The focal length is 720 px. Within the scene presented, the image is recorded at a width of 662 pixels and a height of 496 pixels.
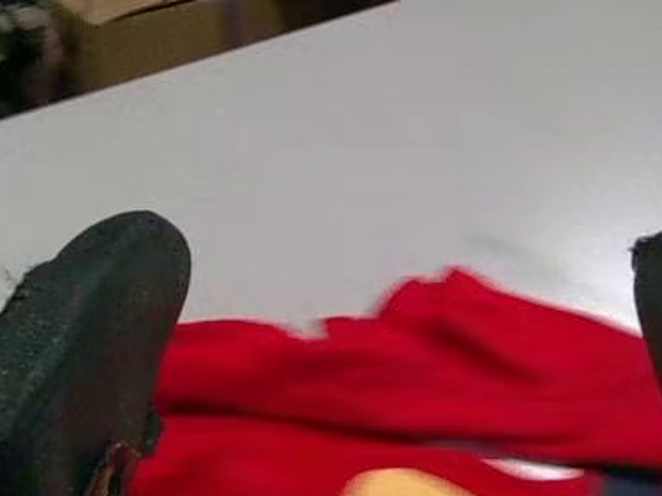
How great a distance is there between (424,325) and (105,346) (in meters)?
0.214

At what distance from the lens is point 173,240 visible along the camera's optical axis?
99 mm

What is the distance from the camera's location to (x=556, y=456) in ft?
0.714

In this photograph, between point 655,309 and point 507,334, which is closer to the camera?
point 655,309

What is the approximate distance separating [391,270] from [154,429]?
0.781 feet

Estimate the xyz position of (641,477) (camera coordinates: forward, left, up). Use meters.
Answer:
(0.211, -0.090, -0.066)

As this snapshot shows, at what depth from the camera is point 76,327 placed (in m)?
0.069

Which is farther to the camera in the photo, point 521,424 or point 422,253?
point 422,253

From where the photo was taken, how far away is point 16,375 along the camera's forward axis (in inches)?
2.51

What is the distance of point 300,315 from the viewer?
304mm

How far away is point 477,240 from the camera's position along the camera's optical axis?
0.340 meters

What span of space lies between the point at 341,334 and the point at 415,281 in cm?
4.4

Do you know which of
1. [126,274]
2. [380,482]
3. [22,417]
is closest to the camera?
[22,417]

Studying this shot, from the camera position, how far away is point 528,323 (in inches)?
10.88

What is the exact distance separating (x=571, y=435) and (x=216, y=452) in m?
0.107

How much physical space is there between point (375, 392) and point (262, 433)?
0.128ft

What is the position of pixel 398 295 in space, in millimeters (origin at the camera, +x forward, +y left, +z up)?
(301, -28, -19)

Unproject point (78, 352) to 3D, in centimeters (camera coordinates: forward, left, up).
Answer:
(6.8, 2.3, -1.0)

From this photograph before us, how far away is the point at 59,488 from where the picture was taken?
2.59 inches

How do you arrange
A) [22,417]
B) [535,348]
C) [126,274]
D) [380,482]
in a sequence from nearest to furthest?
[22,417] < [126,274] < [380,482] < [535,348]

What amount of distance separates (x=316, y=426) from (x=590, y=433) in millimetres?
84

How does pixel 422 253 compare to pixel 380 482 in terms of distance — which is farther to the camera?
pixel 422 253

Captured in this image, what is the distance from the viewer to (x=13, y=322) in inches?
2.74
